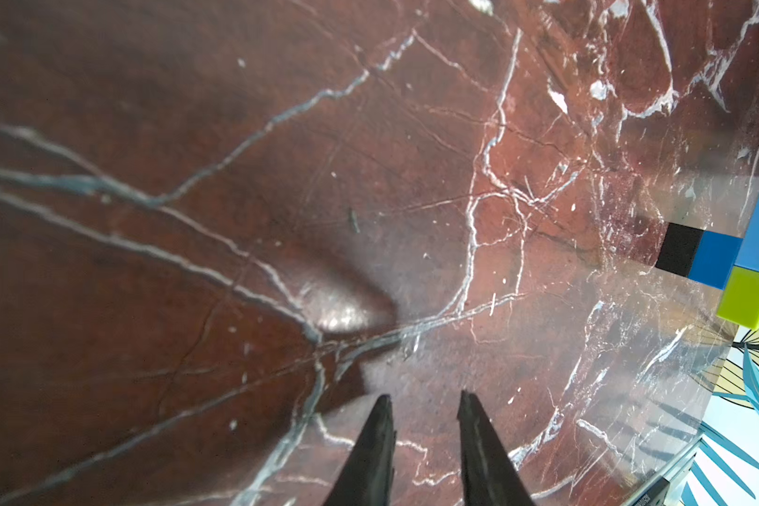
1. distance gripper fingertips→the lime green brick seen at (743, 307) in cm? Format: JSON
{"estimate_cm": 20.9}
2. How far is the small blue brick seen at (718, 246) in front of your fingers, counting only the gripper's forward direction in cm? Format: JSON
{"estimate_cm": 11.1}
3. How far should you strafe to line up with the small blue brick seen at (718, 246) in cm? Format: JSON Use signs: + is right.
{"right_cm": 18.7}
